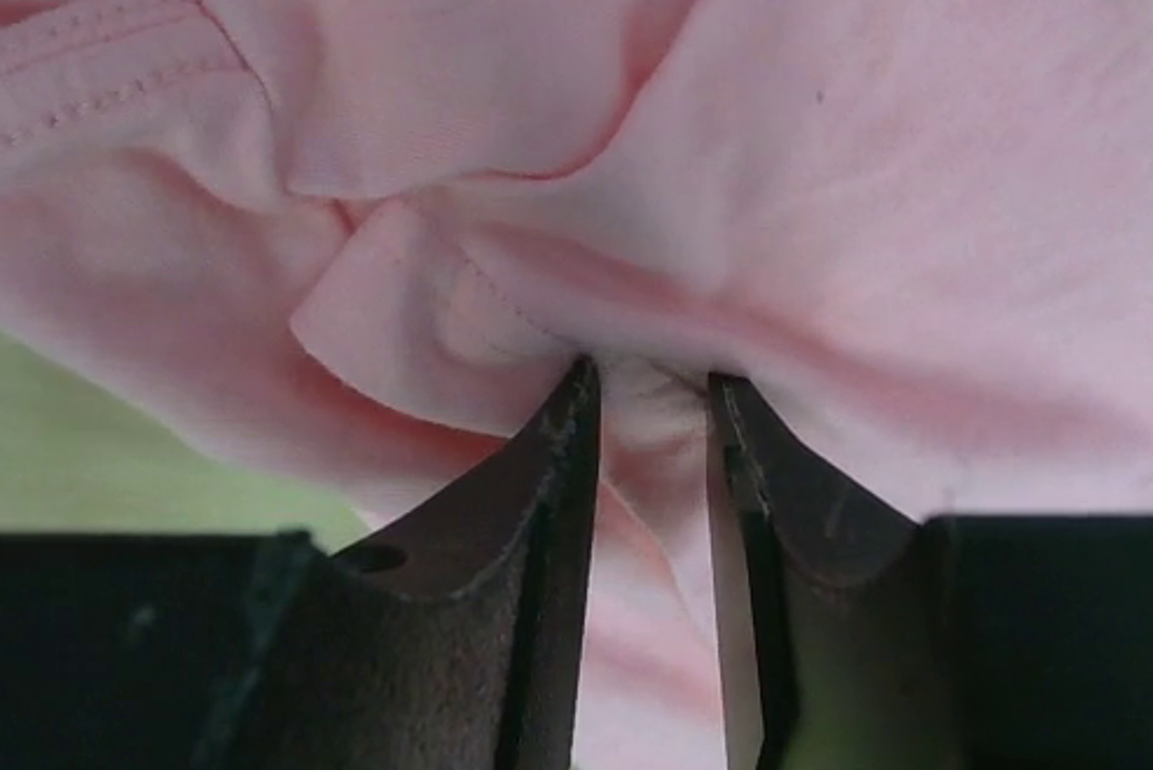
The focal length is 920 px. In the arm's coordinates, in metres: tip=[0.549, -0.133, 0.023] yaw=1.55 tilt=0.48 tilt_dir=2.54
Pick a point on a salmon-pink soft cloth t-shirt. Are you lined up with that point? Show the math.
Salmon-pink soft cloth t-shirt: at (939, 71)
Spot straight below the gripper: (656, 384)
Offset right in the image ≈ 0.042 m
Offset up in the image ≈ 0.050 m
Image right, in the arm's axes = (cos(yaw), sin(yaw)) = (cos(1.55), sin(1.55)) = (0.021, 1.000)
Image up, in the arm's axes = (-sin(yaw), cos(yaw)) = (-1.000, 0.021)
Move = offset right * image right + offset up * image up = 0.042 * (0.021, 1.000) + 0.050 * (-1.000, 0.021) = (-0.049, 0.043) m
Goal = tip + move = (0.549, -0.133) + (-0.049, 0.043) = (0.500, -0.090) m
Distance to move = sqrt((-0.049)^2 + 0.043^2) = 0.065 m
Lined up (within 0.02 m)? 0.065 >= 0.02, so no
